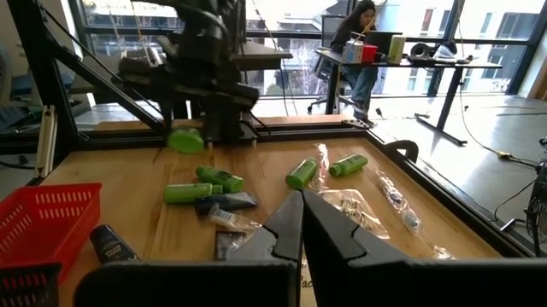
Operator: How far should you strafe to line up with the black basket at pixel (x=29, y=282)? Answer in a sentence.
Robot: To line the gripper up with the black basket, it needs to move 275 millimeters left.
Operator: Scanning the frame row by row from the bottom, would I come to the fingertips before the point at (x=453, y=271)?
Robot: No.
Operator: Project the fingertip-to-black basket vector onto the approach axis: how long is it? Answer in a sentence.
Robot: The fingertips would draw even with the black basket after a forward move of 125 millimeters.
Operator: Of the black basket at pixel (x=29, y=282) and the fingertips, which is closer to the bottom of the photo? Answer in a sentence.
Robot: The black basket at pixel (x=29, y=282) is nearer the bottom of the photo than the fingertips.
